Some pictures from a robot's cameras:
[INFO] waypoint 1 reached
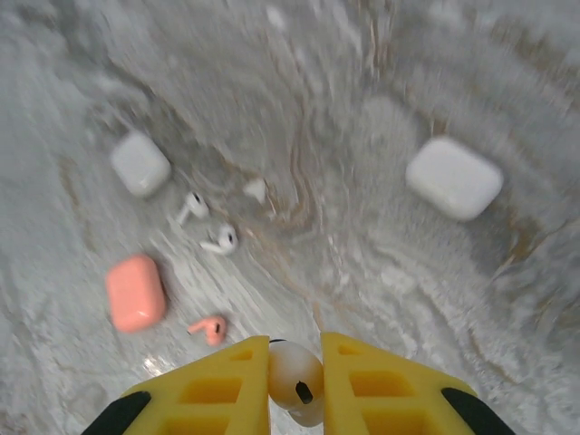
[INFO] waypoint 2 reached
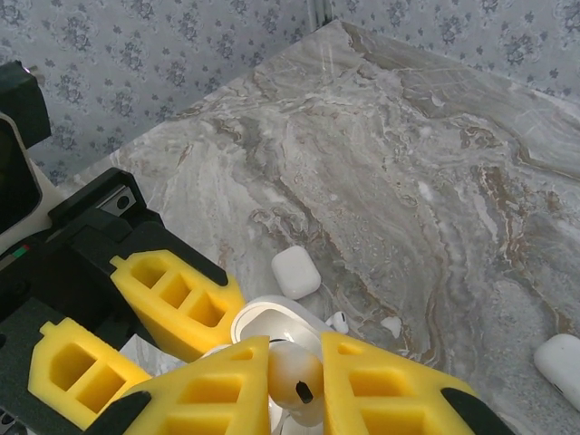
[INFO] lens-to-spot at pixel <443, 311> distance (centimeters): 35
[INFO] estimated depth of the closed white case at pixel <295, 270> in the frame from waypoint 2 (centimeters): 39
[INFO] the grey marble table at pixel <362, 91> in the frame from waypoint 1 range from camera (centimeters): 30
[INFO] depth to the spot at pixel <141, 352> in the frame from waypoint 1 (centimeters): 29
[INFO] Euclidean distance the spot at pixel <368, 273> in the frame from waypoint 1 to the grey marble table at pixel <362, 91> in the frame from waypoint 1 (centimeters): 15
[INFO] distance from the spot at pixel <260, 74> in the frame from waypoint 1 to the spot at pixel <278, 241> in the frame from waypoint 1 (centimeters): 16
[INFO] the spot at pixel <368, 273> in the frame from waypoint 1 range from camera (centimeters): 26
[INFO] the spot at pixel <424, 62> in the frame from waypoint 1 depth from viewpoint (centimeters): 29
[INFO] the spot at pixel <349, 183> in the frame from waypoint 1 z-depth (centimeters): 28
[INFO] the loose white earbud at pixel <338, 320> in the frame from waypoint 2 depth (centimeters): 35
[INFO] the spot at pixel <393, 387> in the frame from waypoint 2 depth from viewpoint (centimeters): 7
